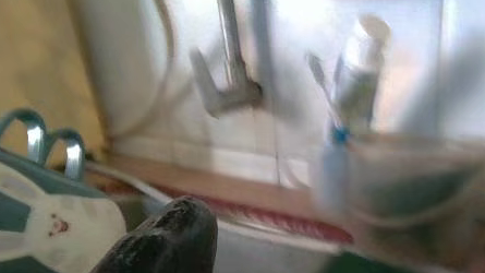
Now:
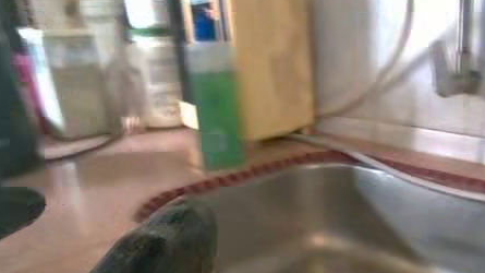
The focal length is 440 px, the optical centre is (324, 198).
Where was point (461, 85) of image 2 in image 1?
[238, 101]
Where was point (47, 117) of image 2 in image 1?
out of view
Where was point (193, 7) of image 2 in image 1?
out of view
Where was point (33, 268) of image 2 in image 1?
out of view
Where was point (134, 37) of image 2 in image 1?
out of view
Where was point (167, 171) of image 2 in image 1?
out of view
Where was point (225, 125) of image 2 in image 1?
out of view
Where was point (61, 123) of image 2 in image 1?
out of view
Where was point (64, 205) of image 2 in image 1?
out of view
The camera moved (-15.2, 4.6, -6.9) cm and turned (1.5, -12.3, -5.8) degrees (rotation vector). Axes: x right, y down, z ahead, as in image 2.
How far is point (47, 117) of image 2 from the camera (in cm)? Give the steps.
Match in image 1: out of view, so can't triangulate
Estimated depth ≈ 83.7 cm
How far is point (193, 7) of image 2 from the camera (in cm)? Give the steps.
Match in image 1: out of view, so can't triangulate
Estimated depth ≈ 67.1 cm
